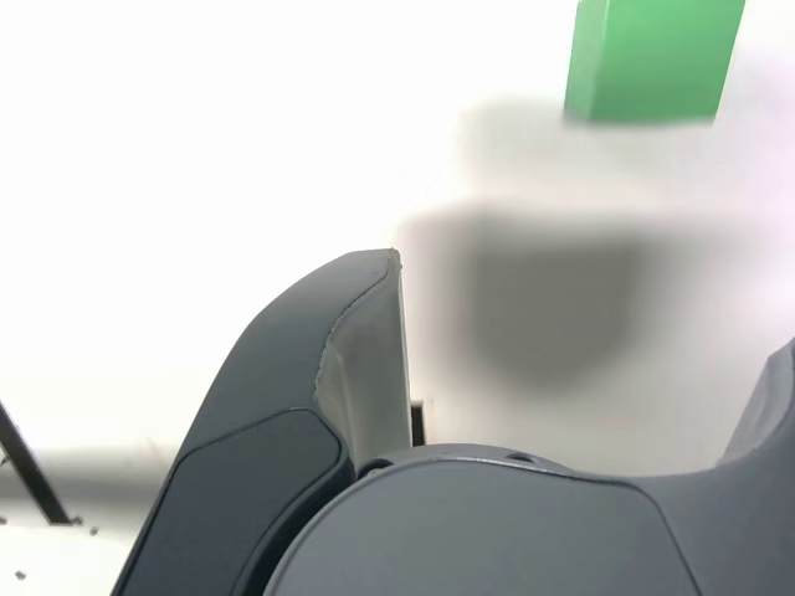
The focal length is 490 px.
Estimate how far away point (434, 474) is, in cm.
6.1
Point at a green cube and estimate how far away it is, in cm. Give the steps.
Pixel: (652, 56)
Endpoints: (569, 62), (729, 62)
Apparent size = 729 - 569 = 160 px
Physical size: about 5.1 cm
Depth = focal length * physical size / apparent size = 490 * 5.1 / 160 = 15.6 cm
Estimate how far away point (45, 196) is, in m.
0.237
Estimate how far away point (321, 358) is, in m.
0.083
